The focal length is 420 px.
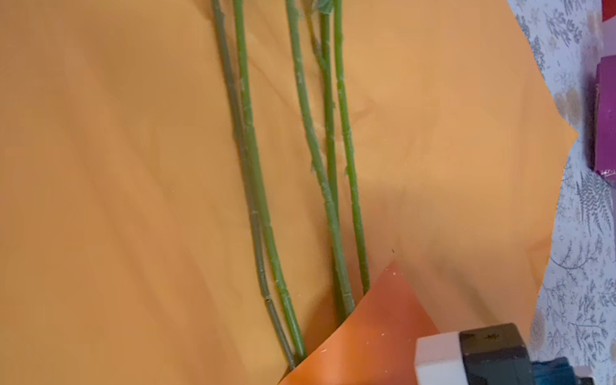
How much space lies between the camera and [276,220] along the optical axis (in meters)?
0.233

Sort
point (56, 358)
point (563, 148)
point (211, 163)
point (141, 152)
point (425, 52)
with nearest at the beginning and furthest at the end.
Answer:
1. point (56, 358)
2. point (141, 152)
3. point (211, 163)
4. point (425, 52)
5. point (563, 148)

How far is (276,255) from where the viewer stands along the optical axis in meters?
0.225

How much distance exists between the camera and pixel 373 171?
286mm

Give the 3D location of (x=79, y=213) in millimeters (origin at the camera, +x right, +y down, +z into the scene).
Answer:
(-97, 9, 174)

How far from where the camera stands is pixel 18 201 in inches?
6.40

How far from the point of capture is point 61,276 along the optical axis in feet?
0.548

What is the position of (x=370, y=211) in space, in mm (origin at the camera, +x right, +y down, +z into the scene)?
(41, 13, 279)

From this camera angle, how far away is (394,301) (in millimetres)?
247

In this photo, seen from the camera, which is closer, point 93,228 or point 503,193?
point 93,228

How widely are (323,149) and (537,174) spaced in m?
0.288

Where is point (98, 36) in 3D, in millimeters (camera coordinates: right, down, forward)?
(-93, -63, 190)

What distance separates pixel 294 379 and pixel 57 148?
0.157 m

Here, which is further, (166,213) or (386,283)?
(386,283)

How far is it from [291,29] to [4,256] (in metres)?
0.180

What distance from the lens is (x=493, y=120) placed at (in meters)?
0.392

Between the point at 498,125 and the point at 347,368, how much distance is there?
27.5 cm

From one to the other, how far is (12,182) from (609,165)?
58.3cm

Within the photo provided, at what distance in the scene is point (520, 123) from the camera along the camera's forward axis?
423mm

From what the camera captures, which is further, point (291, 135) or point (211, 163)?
point (291, 135)

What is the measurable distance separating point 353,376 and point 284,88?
0.162 meters

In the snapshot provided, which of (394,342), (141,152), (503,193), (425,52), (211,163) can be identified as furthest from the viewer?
(503,193)

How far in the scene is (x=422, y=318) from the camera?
25.9 cm
